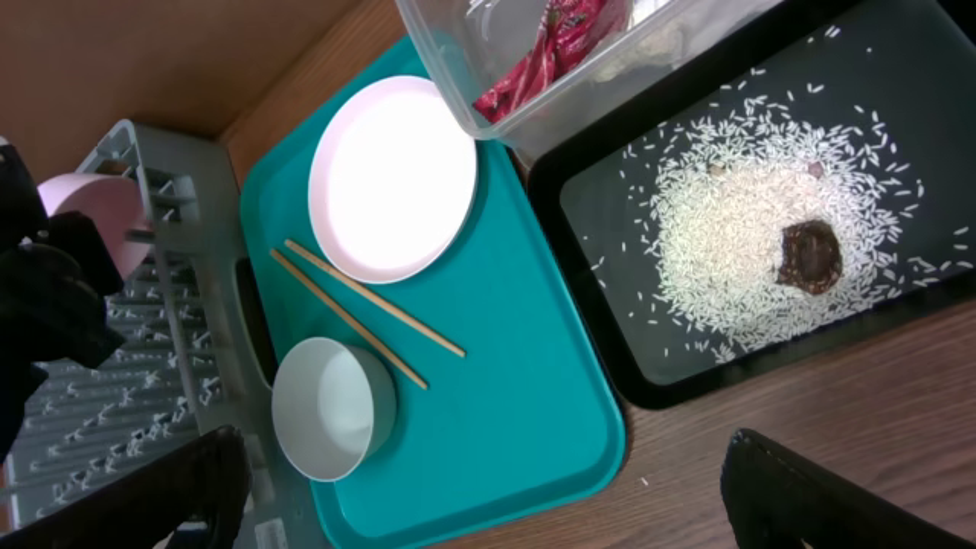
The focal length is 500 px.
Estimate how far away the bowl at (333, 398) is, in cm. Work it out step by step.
Real size: about 11.4 cm
Opposite edges: (312, 477), (350, 347)
Apparent size = sqrt((350 - 312)^2 + (477 - 347)^2) = 135 px
Distance from the camera = focal length * real size / apparent size = 500 * 11.4 / 135 = 42.2 cm
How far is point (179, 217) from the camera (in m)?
0.494
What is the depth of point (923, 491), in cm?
26.9
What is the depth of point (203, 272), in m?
0.483
